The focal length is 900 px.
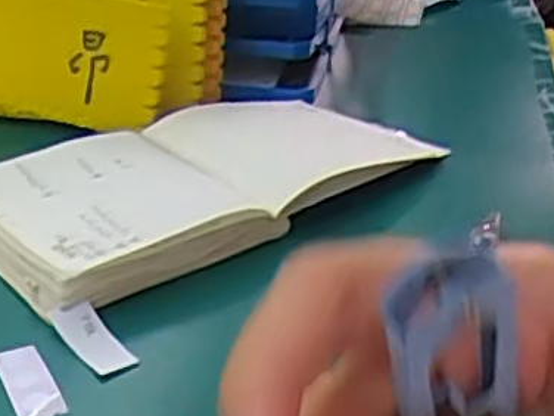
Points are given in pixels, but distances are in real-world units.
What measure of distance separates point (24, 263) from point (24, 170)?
86 mm

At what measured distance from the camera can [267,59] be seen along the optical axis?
62.6 centimetres

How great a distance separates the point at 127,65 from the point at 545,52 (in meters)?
0.290

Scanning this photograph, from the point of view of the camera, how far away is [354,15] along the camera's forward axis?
0.761m

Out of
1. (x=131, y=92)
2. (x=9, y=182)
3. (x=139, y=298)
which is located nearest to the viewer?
(x=139, y=298)

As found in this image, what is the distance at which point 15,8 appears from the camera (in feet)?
1.776

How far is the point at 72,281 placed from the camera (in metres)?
0.376

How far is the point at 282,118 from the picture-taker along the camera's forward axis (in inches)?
22.79

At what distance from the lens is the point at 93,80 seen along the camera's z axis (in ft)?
1.780

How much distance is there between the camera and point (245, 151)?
1.676ft

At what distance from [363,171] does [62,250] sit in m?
0.165

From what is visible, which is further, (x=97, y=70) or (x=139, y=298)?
(x=97, y=70)

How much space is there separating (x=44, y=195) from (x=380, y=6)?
423 mm

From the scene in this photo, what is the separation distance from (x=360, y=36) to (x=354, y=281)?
604mm

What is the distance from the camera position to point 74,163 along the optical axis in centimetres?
47.0

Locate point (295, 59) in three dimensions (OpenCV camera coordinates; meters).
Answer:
(0.011, -0.099, 0.626)

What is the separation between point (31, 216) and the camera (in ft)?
1.376

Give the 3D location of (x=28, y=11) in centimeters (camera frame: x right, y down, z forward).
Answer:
(-14.9, -11.7, 54.2)

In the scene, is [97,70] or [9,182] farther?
[97,70]

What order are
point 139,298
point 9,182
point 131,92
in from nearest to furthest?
point 139,298 < point 9,182 < point 131,92

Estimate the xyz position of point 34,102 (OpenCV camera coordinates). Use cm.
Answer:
(-15.0, -6.4, 55.4)

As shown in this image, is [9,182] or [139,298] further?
[9,182]

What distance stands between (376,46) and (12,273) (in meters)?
0.413
